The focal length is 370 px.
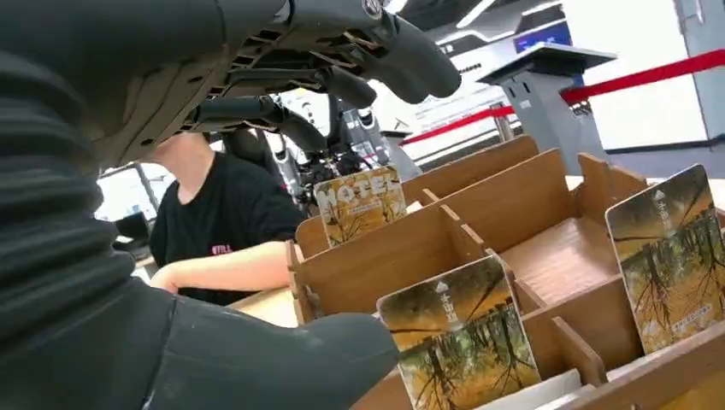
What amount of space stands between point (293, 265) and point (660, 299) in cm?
18.3

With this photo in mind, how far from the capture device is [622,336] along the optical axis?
16.2 cm

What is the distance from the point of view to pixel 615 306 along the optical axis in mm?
159

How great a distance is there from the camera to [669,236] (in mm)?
157

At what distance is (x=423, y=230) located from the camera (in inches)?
9.39

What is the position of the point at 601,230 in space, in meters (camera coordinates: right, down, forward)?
(0.159, 0.015, 0.244)

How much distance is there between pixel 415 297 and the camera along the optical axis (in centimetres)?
15.4

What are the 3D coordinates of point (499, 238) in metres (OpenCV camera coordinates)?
(0.095, 0.022, 0.255)

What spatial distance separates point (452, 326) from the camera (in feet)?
0.510

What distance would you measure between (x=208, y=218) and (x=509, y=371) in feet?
2.012

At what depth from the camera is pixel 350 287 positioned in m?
0.232

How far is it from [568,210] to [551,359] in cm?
14.2

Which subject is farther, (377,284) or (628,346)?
(377,284)

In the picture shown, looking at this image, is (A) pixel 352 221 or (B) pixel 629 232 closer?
(B) pixel 629 232

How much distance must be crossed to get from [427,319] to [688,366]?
92mm

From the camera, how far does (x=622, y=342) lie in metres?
0.162

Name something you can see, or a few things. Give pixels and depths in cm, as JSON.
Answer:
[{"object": "upright card", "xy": [359, 204], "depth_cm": 23.4}]

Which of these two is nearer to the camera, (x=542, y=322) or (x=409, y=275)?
(x=542, y=322)
